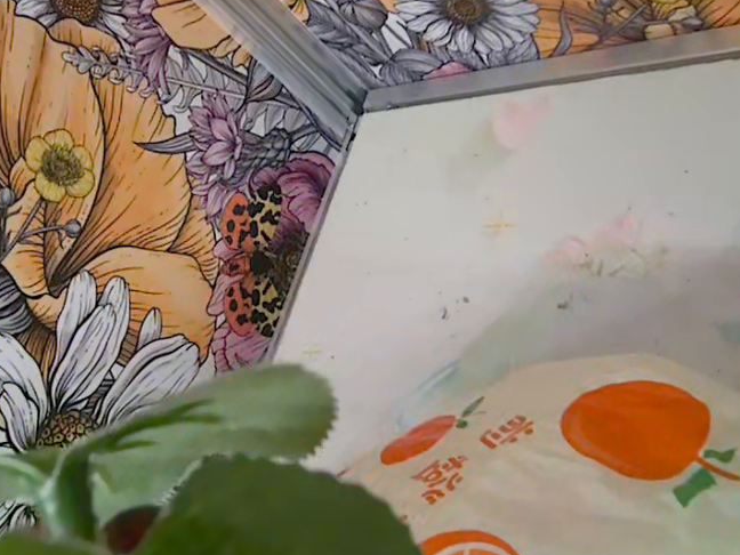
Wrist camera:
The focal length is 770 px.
distance camera the point at (608, 173)
(in centimeters) Round it. Say it as you would aloud.
Answer: sixty-one centimetres
What's the camera's distance to the point at (418, 154)? (in centimeters) Round it. Say it as you would aloud.
Answer: seventy-four centimetres
Under 60 centimetres from the camera, the point at (592, 378)?
Answer: yes
Relative to the camera, is the point at (512, 344) farther off than the point at (227, 359)?
Answer: no
Which is the far one, the point at (644, 344) or the point at (677, 396)?
Answer: the point at (644, 344)
